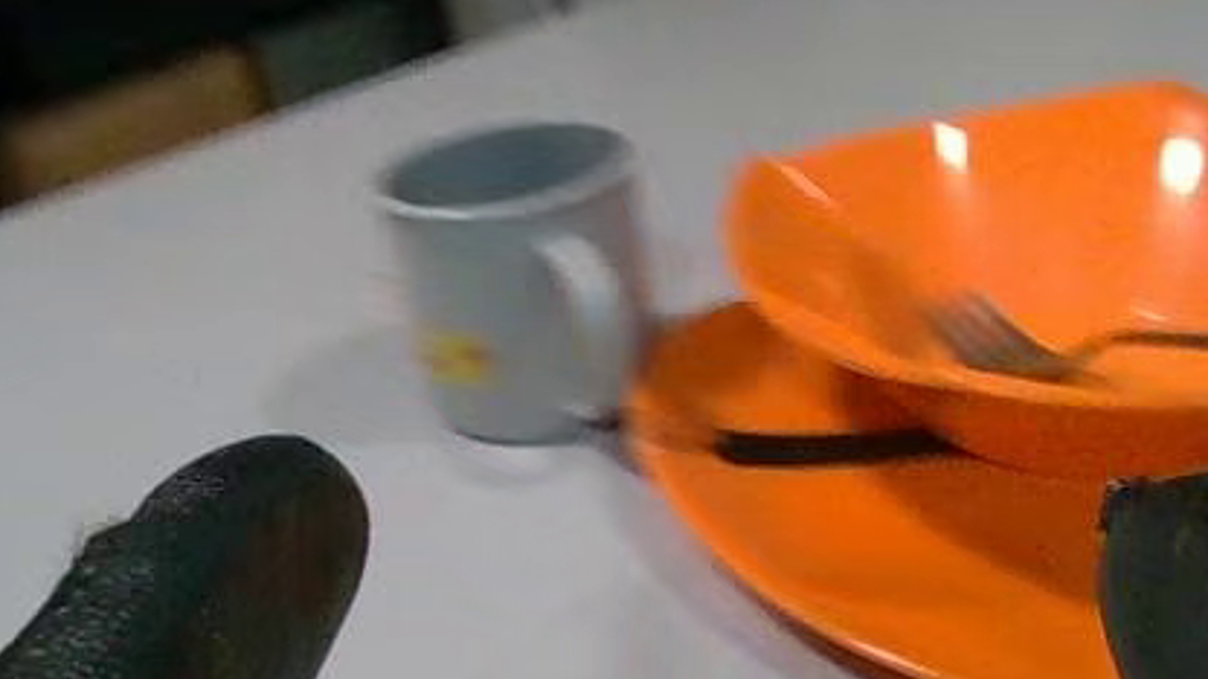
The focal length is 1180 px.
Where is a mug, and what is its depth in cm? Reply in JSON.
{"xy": [515, 277], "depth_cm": 32.6}
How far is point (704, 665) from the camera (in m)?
0.272
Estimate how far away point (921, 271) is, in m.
0.368
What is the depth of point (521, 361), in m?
0.342
